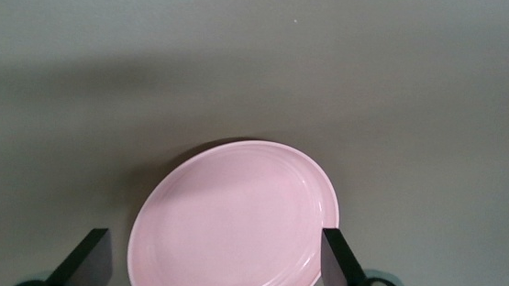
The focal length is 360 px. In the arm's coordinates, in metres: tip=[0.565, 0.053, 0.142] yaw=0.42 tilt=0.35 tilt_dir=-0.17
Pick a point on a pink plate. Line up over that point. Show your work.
Pink plate: at (225, 242)
Spot straight below the gripper: (175, 129)
Gap right in the image ≈ 0.038 m
Gap up in the image ≈ -0.119 m
Image right, in the arm's axes = (cos(yaw), sin(yaw)) = (cos(0.42), sin(0.42)) = (0.913, 0.408)
Image up, in the arm's axes = (-sin(yaw), cos(yaw)) = (-0.408, 0.913)
Move = gap right × image right + gap up × image up = 0.038 × (0.913, 0.408) + (-0.119) × (-0.408, 0.913) = (0.083, -0.093) m
Target = tip + move = (0.565, 0.053) + (0.083, -0.093) = (0.648, -0.040) m
Distance to move = √(0.083² + (-0.093)²) = 0.125 m
Lined up to begin with (within 0.02 m)? 0.125 ≥ 0.02, so no
